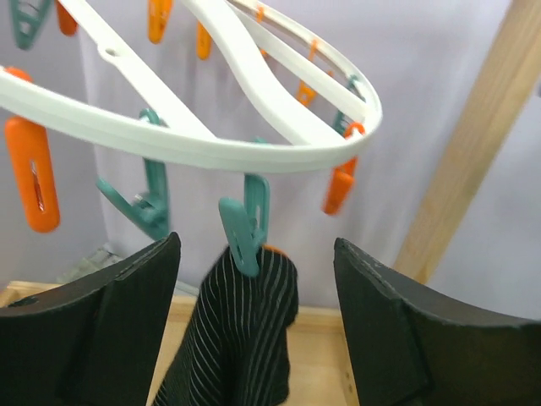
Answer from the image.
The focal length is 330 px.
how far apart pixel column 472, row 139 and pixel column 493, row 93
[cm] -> around 3.9 cm
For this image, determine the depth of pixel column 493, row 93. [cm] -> around 26.4 cm
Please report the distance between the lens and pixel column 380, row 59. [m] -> around 0.392 m
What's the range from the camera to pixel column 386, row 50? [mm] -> around 385 mm
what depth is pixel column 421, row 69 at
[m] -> around 0.384 m
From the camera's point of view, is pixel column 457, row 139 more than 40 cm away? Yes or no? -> no
